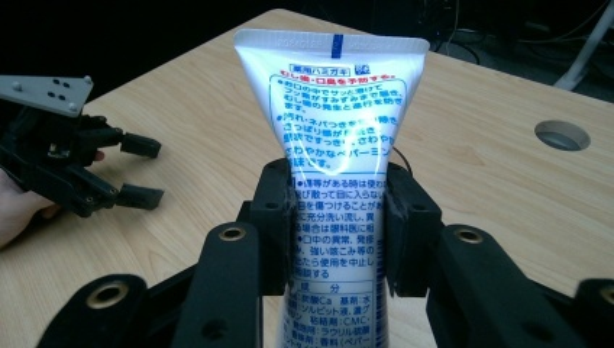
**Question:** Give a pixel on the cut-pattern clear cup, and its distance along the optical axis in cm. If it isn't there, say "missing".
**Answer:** missing

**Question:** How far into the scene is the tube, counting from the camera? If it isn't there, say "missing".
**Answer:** Along the camera's viewing axis, the tube is 9 centimetres out.

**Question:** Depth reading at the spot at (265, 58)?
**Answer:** From the viewpoint of this photo, the spot at (265, 58) is 10 centimetres away.

